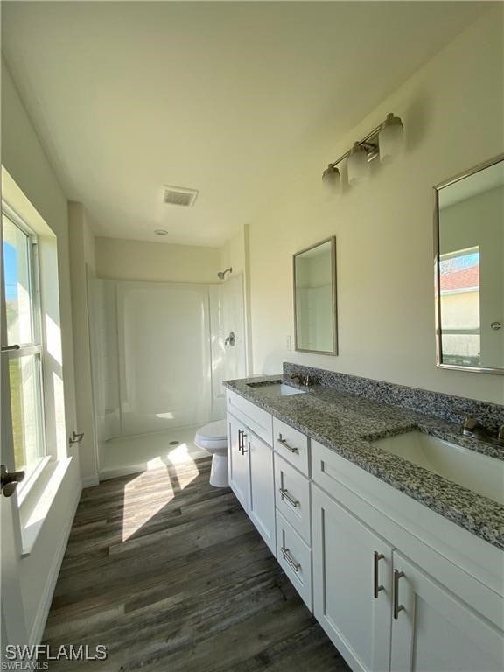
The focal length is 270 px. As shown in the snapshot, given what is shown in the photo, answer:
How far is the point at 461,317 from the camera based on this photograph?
1047mm

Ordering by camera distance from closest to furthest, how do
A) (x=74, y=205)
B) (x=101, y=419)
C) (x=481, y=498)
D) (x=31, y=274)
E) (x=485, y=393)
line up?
(x=481, y=498) < (x=485, y=393) < (x=31, y=274) < (x=74, y=205) < (x=101, y=419)

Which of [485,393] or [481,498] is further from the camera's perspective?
[485,393]

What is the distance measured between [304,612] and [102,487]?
179 centimetres

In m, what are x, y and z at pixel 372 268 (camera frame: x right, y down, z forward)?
(0.63, -0.36, 1.42)

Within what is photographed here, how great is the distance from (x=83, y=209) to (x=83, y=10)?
61.6 inches

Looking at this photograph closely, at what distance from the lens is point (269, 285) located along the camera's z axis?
7.77 ft

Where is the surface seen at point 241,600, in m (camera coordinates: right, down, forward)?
(-0.05, 1.24, 1.27)

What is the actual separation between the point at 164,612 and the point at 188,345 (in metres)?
2.49

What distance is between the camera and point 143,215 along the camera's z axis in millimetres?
2443

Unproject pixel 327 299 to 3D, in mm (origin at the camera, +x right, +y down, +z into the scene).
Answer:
(487, -234, 1741)

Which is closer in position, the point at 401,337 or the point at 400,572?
the point at 400,572

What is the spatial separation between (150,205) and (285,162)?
1.18 meters

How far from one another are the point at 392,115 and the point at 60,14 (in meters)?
1.27

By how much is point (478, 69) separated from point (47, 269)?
2.30 metres

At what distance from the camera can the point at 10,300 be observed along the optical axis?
1.30m

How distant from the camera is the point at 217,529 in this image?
5.63 feet

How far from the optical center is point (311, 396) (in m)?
1.53

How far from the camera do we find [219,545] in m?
1.59

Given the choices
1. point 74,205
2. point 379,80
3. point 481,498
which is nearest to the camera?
point 481,498

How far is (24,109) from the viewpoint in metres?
1.25

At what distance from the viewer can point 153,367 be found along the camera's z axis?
3.26 m
